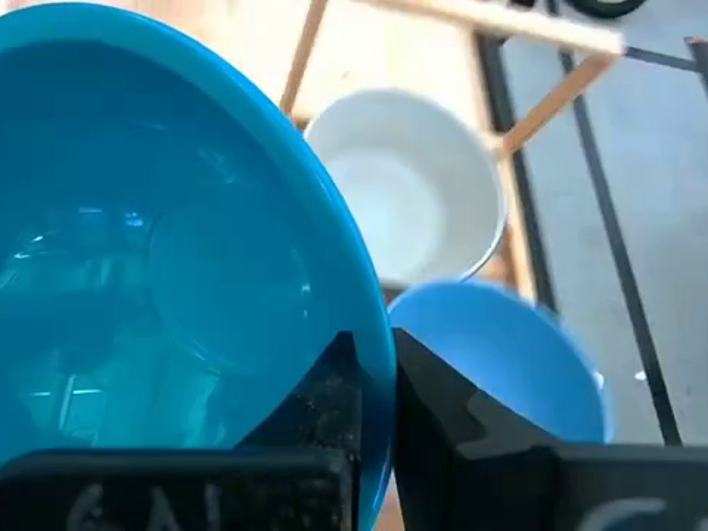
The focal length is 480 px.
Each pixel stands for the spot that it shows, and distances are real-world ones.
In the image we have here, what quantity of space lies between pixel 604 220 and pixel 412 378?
1912mm

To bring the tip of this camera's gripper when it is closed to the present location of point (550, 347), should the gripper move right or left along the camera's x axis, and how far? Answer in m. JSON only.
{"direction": "right", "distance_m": 0.129}

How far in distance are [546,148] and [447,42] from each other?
137.3 cm

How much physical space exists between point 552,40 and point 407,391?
1.251 ft

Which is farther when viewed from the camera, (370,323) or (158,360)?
(158,360)

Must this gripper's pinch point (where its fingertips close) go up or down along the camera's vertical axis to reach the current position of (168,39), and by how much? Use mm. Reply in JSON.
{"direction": "up", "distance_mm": 62}

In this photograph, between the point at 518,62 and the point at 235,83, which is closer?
the point at 235,83

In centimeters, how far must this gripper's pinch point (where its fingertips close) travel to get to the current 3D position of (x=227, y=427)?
5.8

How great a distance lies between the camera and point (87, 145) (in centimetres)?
12.6

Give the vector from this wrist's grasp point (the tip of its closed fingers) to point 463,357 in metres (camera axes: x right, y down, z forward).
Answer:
(0.074, 0.045, 0.230)

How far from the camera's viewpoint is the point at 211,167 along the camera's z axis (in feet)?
0.406

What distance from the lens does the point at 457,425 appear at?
64 mm

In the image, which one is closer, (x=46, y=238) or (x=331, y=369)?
(x=331, y=369)

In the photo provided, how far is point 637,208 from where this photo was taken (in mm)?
1852

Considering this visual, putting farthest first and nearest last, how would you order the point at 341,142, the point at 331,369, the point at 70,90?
the point at 341,142 → the point at 70,90 → the point at 331,369

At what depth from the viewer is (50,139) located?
0.405 ft

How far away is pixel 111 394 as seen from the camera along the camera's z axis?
148mm

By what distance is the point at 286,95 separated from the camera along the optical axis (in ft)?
1.371

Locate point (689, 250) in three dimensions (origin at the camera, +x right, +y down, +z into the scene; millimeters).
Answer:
(1244, -57, 1863)

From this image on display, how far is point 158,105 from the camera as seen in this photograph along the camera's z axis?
0.114 meters

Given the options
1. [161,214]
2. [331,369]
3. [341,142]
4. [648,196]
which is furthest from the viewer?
[648,196]

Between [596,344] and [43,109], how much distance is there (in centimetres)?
170.3

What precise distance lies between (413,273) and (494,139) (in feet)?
0.697

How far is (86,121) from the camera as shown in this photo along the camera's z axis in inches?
4.74

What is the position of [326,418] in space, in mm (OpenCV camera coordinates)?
(-4, 21, 65)

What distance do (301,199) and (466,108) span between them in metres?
0.509

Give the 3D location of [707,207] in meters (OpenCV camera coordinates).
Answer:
(1.388, -0.230, 1.979)
